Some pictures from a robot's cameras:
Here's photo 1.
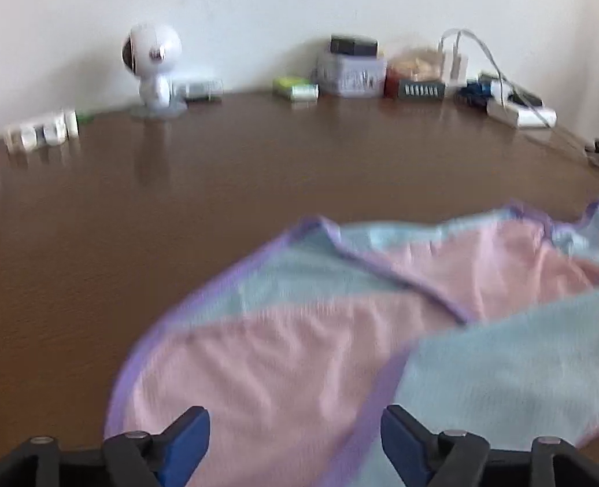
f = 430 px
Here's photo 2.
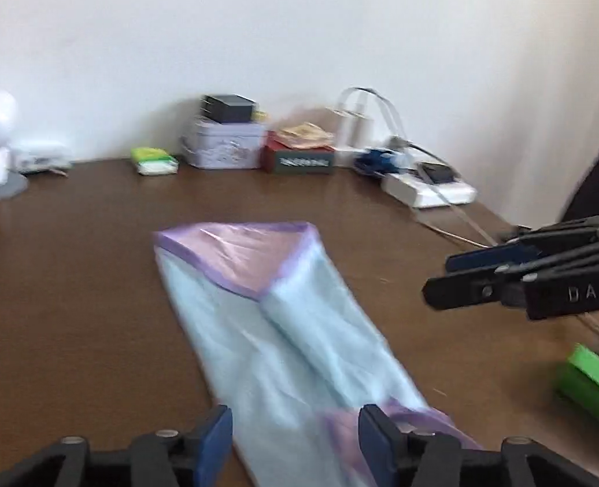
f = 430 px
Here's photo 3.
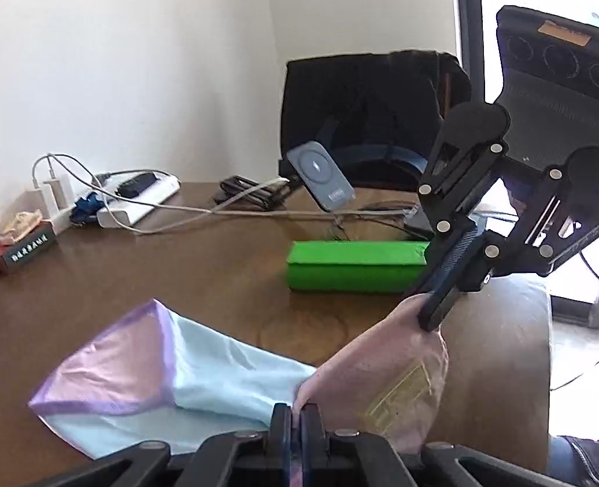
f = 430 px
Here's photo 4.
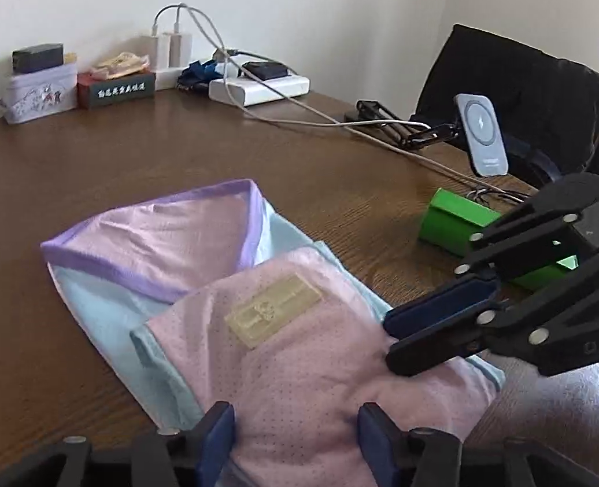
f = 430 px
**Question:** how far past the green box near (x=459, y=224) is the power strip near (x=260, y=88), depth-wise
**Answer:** 0.254 meters.

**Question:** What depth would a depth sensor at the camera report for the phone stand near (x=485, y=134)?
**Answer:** 0.405 meters.

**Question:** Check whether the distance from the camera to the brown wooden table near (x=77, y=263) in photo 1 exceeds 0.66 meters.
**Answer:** No.

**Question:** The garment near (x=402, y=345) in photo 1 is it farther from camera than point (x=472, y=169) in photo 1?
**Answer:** No.

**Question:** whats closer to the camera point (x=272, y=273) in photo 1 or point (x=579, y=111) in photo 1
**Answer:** Point (x=272, y=273) in photo 1.

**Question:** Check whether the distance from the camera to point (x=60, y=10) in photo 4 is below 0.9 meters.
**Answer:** Yes.

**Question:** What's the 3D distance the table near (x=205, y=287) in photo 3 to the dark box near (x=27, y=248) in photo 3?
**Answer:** 0.353 meters.

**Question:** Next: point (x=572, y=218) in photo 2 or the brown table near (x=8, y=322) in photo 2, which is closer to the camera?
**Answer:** The brown table near (x=8, y=322) in photo 2.

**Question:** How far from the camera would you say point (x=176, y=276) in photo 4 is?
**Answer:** 0.238 meters.

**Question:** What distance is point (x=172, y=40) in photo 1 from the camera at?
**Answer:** 0.507 meters.

